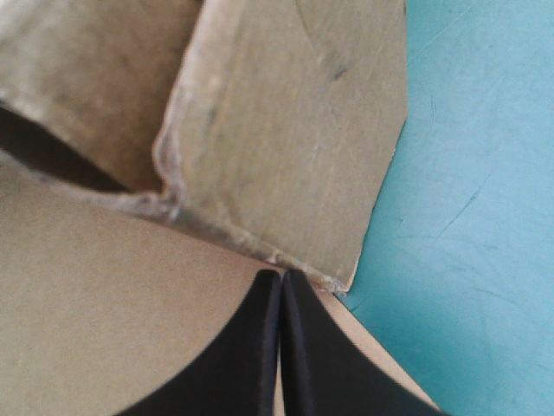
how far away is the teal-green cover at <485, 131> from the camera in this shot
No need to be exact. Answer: 0.22 m.
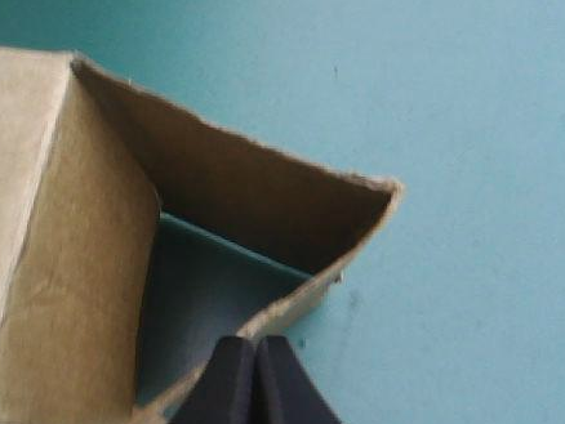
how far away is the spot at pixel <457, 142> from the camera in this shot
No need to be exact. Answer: 0.40 m.
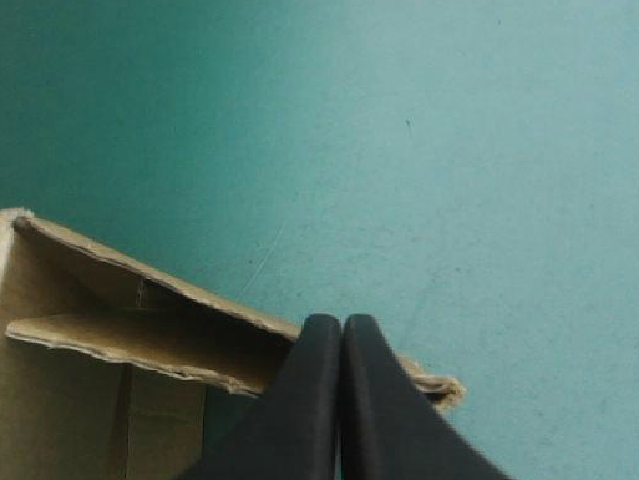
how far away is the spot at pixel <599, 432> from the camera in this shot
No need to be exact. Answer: 0.29 m.
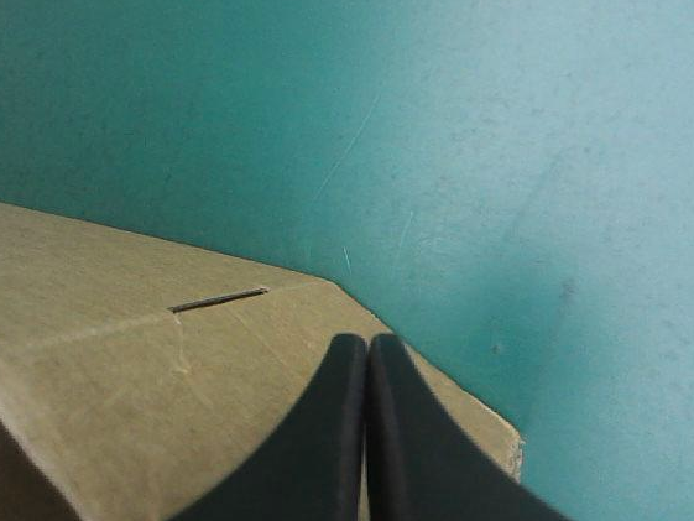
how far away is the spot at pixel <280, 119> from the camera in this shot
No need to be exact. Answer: 0.28 m.
